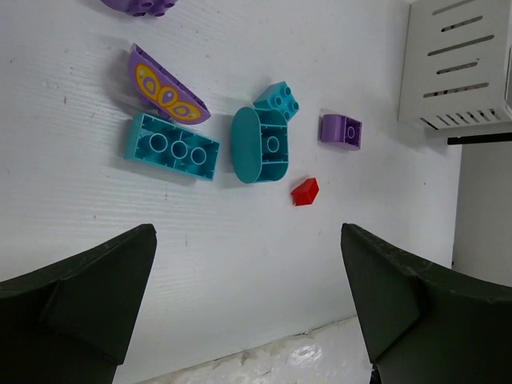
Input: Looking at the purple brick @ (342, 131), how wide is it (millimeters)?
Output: 34 mm.
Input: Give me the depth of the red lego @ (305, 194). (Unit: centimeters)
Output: 32.3 cm.
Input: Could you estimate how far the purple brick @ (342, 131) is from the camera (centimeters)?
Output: 34.8 cm.
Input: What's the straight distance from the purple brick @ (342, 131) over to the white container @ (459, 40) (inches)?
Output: 9.3 in.
